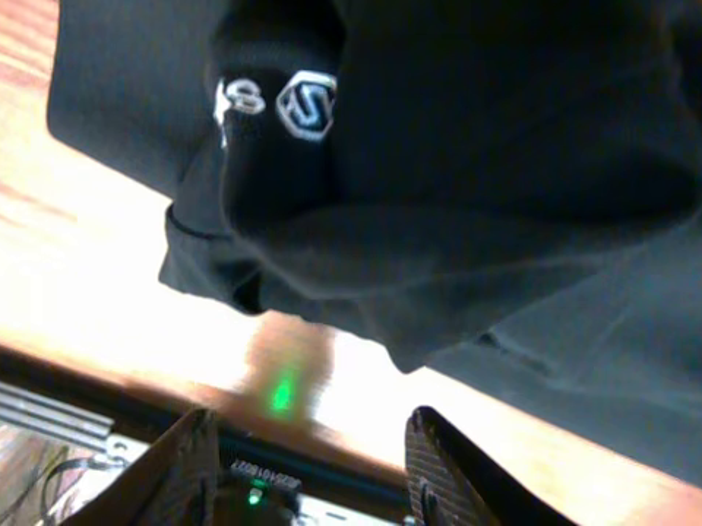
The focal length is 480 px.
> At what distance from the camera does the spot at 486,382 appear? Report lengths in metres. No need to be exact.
It's about 0.23 m away.
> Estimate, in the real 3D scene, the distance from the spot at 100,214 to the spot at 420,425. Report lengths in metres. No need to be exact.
Around 0.18 m.
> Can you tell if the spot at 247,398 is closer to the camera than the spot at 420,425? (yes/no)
No
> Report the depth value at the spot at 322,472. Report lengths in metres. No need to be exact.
That's 0.31 m.
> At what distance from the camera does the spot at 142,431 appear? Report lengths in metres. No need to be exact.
0.29 m or so.
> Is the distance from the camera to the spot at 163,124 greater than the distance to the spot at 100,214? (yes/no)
No
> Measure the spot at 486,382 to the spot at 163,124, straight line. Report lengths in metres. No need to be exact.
Just about 0.18 m.
